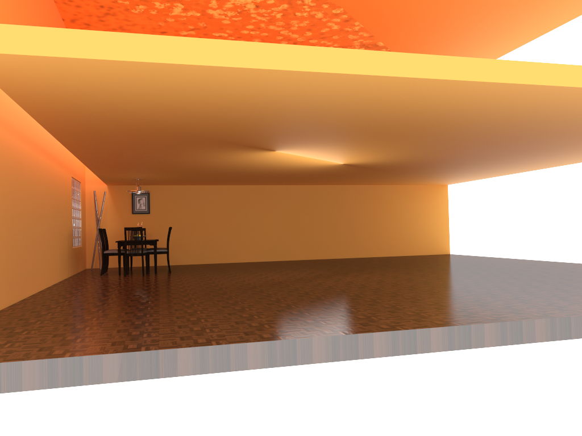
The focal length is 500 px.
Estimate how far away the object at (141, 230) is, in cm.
881.1
